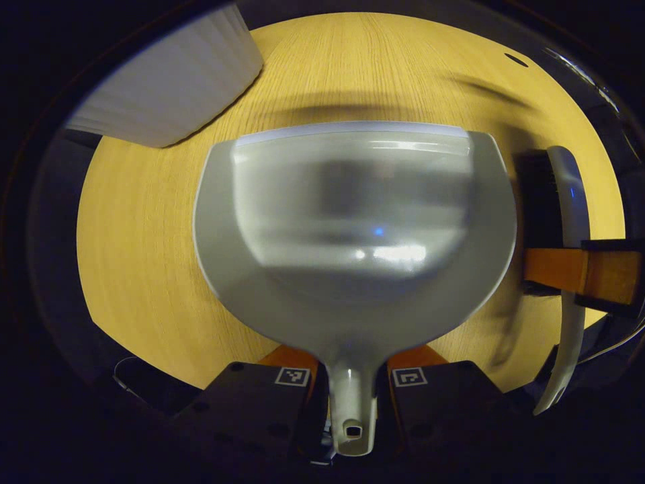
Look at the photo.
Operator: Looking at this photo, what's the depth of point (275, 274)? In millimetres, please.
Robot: 131
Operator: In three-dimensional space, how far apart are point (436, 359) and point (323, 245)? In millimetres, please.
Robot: 94
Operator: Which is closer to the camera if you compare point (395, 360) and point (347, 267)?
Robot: point (395, 360)
